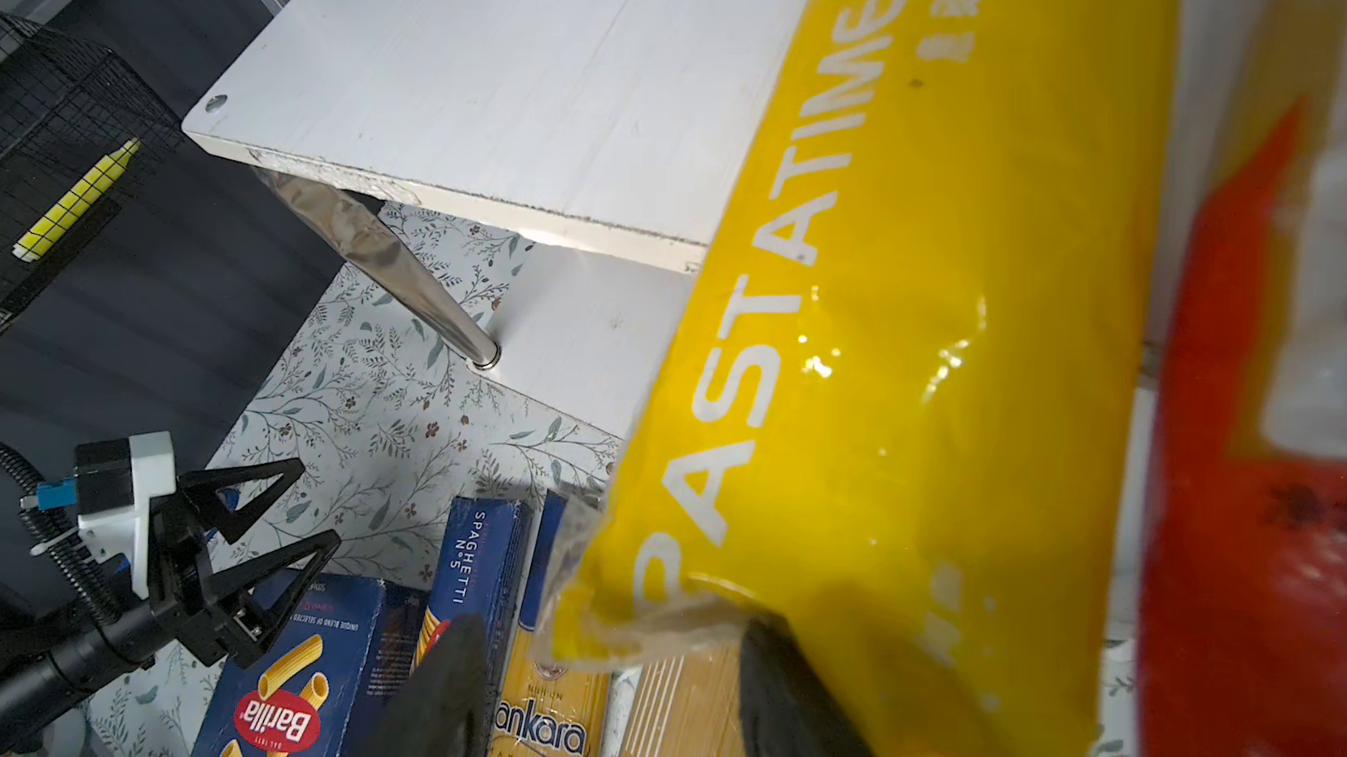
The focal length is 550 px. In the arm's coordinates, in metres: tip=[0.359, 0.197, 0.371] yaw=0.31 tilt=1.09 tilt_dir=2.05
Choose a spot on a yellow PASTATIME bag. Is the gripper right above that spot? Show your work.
Yellow PASTATIME bag: pixel (873, 458)
Spot straight below the gripper: (608, 642)
Offset right in the picture ≈ 0.046 m
Offset up in the picture ≈ 0.018 m
Picture right, in the arm's axes = (cos(yaw), sin(yaw)) = (cos(0.31), sin(0.31)) = (0.952, 0.305)
Picture up, in the arm's axes = (-sin(yaw), cos(yaw)) = (-0.305, 0.952)
Move = offset right · picture right + offset up · picture up = 0.046 · (0.952, 0.305) + 0.018 · (-0.305, 0.952) = (0.038, 0.031) m
New position = tip + move = (0.359, 0.197) + (0.038, 0.031) = (0.397, 0.228) m
Length of the move = √(0.038² + 0.031²) = 0.049 m
Lined up (within 0.02 m)? 0.049 ≥ 0.02, so no
